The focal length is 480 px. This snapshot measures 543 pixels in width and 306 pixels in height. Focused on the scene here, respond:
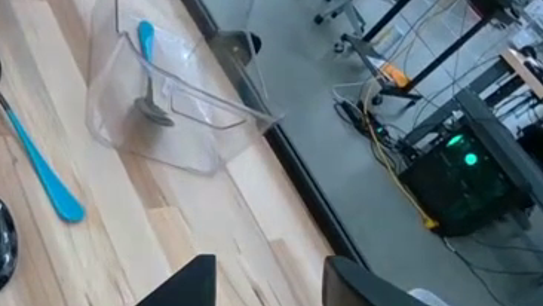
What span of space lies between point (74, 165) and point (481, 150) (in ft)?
9.08

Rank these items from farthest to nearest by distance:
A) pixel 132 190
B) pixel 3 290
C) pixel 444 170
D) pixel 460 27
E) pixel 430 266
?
1. pixel 460 27
2. pixel 444 170
3. pixel 430 266
4. pixel 132 190
5. pixel 3 290

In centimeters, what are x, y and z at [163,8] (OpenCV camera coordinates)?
(-15.0, -19.9, 67.4)

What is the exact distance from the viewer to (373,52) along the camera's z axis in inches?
145.91

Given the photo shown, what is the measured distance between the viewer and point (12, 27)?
46.1cm

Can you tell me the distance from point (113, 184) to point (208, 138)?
98 millimetres

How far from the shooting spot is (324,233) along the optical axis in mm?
578

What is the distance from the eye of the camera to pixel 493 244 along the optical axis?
127.69 inches

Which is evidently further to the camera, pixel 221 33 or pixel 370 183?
pixel 370 183

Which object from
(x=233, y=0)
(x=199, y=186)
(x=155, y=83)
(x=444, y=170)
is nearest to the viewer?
(x=155, y=83)

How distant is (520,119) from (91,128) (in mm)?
3159

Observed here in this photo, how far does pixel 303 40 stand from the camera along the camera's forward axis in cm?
353.2

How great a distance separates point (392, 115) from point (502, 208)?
1.02m

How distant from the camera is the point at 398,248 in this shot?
2544 mm

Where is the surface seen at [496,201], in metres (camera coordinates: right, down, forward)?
(1.240, 0.274, 2.787)

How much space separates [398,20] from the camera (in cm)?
366.9

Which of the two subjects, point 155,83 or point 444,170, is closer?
point 155,83

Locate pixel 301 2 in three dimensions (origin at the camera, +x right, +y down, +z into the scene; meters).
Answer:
(0.231, -1.197, 4.017)

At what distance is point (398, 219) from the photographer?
2.76 m

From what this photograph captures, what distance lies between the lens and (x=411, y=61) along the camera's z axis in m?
3.62

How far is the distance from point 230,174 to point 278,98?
2260 millimetres

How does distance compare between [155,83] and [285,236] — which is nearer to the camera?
[155,83]

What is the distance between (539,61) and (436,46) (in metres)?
0.68
